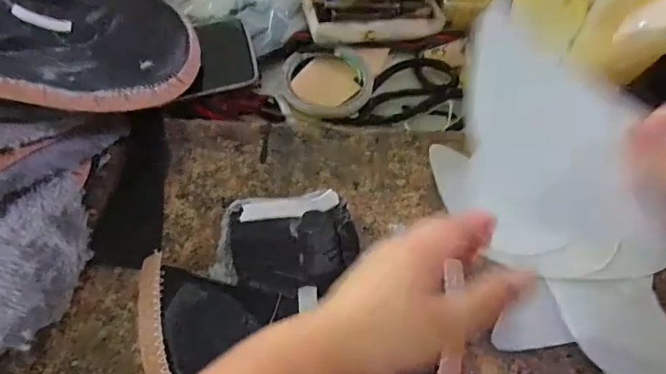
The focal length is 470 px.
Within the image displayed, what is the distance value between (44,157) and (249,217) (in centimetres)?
16.6

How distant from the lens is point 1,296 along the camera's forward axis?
1.087ft

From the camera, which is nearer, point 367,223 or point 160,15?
point 367,223

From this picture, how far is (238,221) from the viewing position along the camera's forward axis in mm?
336

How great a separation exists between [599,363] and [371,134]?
250 mm

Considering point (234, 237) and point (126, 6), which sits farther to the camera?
point (126, 6)

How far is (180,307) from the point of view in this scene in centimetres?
33.2

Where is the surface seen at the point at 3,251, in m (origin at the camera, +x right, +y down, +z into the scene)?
(-0.238, 0.046, 0.341)

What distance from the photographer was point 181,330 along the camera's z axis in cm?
32.0

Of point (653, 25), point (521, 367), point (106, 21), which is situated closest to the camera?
point (521, 367)

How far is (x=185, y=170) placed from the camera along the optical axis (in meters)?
0.416

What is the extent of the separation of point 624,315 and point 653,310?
2.1cm

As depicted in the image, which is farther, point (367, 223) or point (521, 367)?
point (367, 223)

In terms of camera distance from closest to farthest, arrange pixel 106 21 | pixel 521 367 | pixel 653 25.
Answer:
1. pixel 521 367
2. pixel 653 25
3. pixel 106 21

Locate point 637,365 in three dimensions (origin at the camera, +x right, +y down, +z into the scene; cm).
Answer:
(21.0, 12.3, 32.6)

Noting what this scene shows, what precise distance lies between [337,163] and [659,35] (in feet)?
0.937

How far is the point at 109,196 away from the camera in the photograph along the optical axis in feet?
1.337

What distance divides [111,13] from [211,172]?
0.612ft

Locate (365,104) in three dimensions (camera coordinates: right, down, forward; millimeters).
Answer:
(33, -83, 472)

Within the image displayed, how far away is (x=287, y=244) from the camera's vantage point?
1.118 ft

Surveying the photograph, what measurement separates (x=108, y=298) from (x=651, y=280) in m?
0.408

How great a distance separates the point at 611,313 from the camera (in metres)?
0.348

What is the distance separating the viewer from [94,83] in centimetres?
38.6
